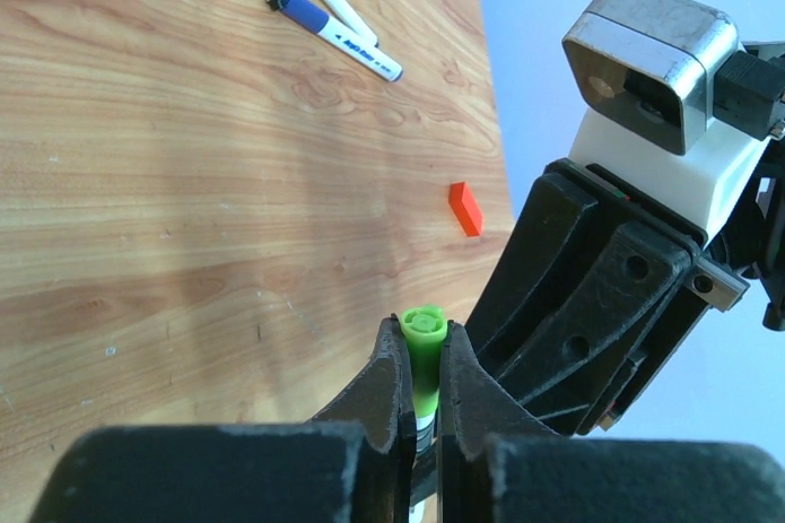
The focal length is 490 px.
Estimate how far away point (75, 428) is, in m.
0.14
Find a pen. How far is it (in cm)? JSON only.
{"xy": [323, 23], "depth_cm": 27.4}
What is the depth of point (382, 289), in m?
0.32
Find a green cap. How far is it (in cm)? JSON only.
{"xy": [422, 319], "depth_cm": 13.3}
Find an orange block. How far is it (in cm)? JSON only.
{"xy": [462, 200], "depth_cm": 43.9}
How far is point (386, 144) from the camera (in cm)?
34.5
